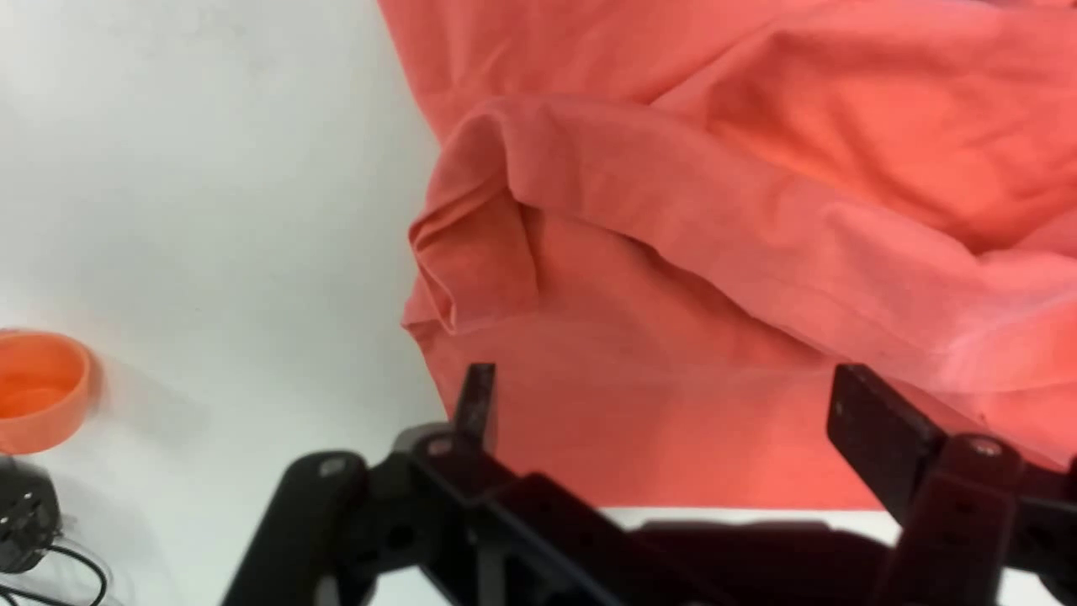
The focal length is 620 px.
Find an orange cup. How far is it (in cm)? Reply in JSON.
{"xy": [43, 356], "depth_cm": 33.9}
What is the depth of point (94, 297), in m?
0.33
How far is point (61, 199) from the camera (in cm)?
30.1
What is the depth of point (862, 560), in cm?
8.9
